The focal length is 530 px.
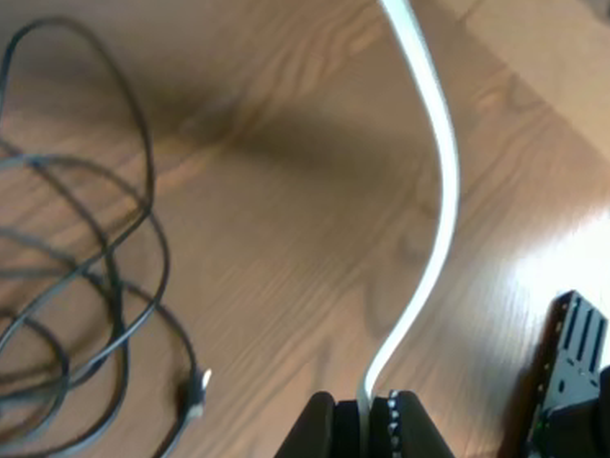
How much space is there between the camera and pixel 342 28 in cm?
69.8

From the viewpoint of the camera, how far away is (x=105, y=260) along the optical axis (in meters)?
0.415

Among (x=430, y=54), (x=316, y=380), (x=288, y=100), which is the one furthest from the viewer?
(x=430, y=54)

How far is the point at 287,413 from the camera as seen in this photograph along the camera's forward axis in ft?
1.348

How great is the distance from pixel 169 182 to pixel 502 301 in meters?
0.370

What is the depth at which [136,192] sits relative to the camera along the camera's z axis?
455 mm

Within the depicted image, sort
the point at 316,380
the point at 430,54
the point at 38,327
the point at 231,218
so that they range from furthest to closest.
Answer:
the point at 430,54 > the point at 231,218 > the point at 316,380 > the point at 38,327

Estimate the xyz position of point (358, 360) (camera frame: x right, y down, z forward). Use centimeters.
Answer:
(4.8, 11.5, 45.9)

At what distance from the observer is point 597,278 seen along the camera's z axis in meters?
0.669

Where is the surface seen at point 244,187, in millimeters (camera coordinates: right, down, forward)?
(-54, -38, 503)

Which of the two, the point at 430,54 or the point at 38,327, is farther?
the point at 430,54

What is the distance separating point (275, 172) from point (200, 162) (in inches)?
2.88

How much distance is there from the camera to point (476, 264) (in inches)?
22.88

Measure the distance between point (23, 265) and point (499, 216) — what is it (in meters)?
0.505

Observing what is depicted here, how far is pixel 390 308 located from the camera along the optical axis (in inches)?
19.75

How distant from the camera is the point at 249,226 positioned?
0.483 metres

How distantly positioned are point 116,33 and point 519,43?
60.4 cm

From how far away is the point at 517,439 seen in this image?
0.485 metres

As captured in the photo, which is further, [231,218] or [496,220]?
[496,220]

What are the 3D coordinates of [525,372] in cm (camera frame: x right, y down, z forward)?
(23.2, 15.0, 53.1)

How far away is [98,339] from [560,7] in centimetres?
75.8

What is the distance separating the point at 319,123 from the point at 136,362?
1.050 feet

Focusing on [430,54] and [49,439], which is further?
[430,54]
